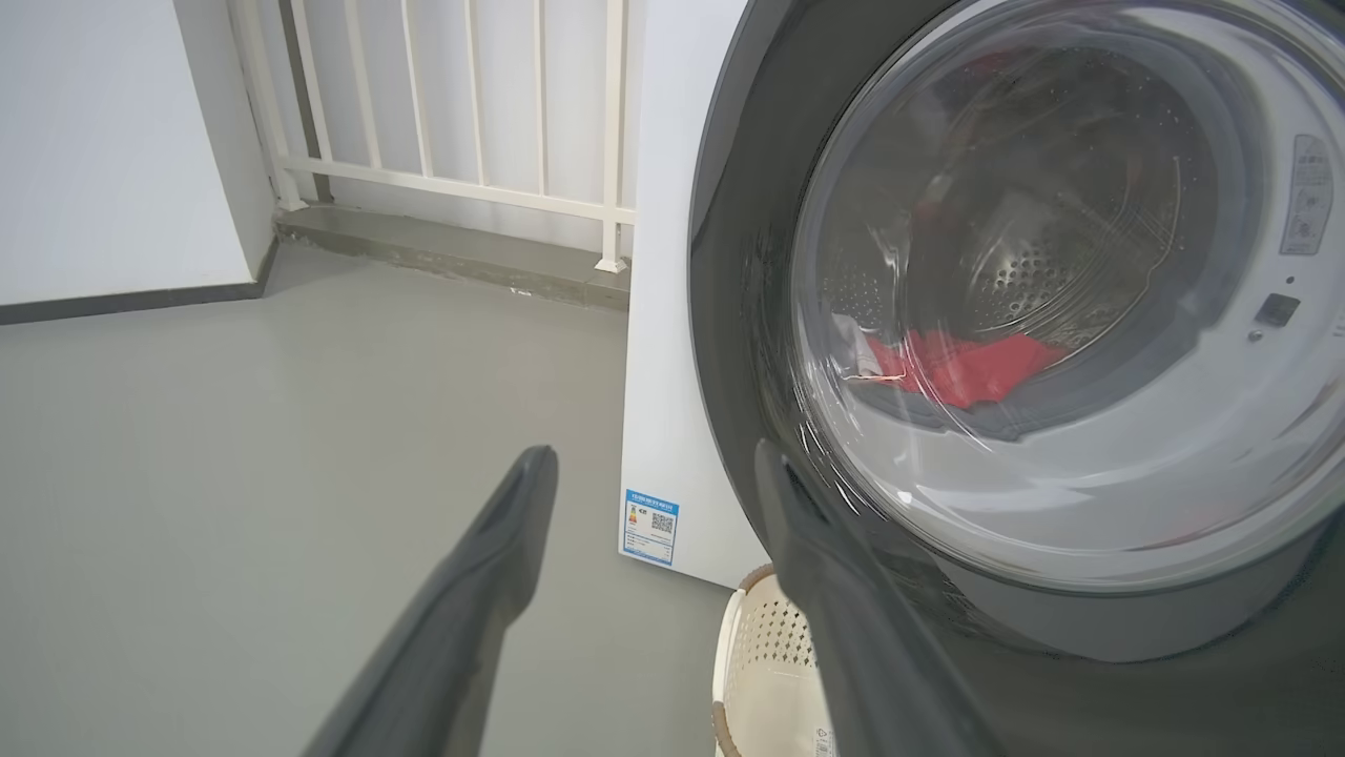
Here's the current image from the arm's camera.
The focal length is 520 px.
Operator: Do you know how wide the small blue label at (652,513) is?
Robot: 62 mm.
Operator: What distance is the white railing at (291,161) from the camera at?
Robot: 1279 mm.
